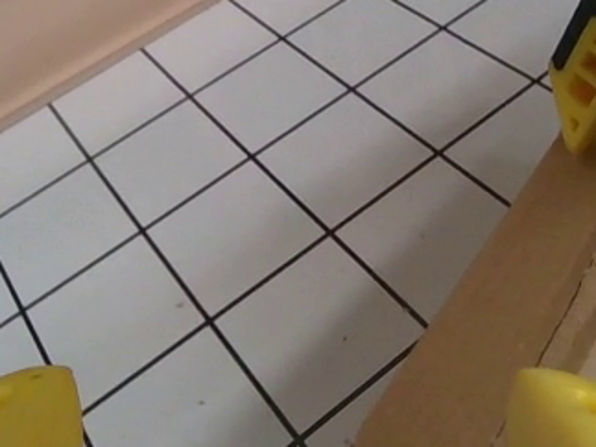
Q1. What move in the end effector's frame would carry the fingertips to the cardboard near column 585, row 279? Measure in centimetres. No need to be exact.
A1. 10 cm right, 9 cm down, 14 cm forward

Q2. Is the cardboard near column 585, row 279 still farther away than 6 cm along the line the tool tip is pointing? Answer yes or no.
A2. yes

